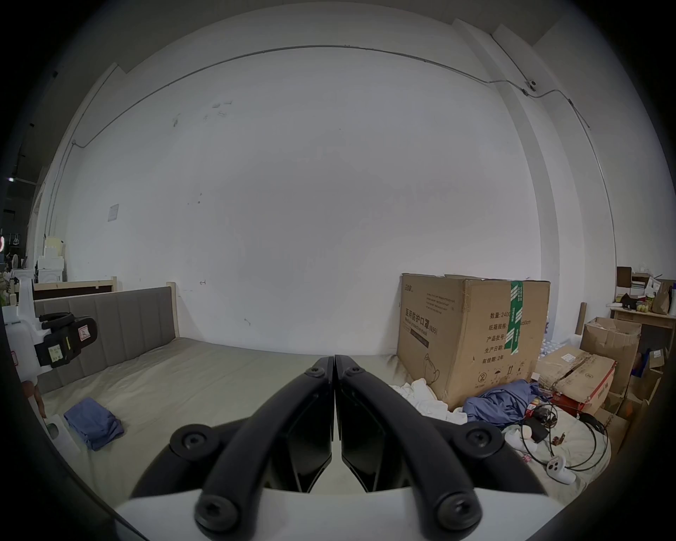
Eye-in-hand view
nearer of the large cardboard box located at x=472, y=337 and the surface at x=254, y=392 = The large cardboard box located at x=472, y=337
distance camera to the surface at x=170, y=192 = 111.6 cm
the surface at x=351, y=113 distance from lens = 112.6 cm
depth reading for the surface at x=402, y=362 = 101.5 cm
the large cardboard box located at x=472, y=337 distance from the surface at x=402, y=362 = 57.0 cm
